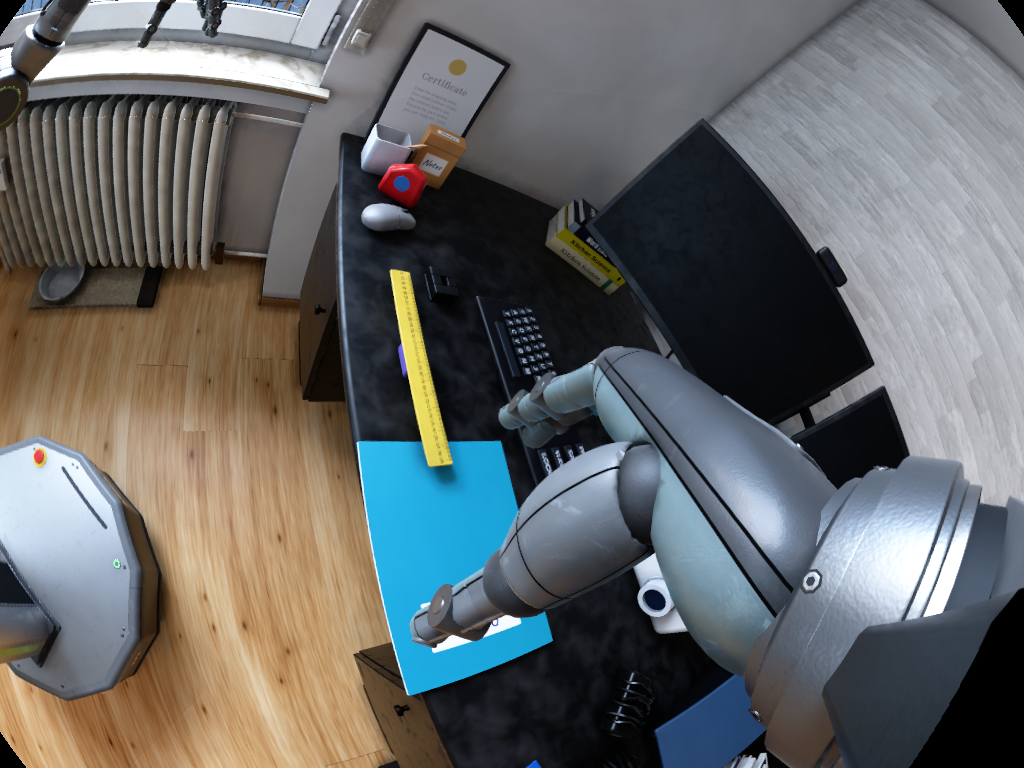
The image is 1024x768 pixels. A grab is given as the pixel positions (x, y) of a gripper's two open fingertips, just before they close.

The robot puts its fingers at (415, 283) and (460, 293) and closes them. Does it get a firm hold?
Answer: Yes

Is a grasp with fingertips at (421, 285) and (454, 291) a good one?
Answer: Yes

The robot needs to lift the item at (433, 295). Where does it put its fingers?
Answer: [[421, 273], [456, 304]]

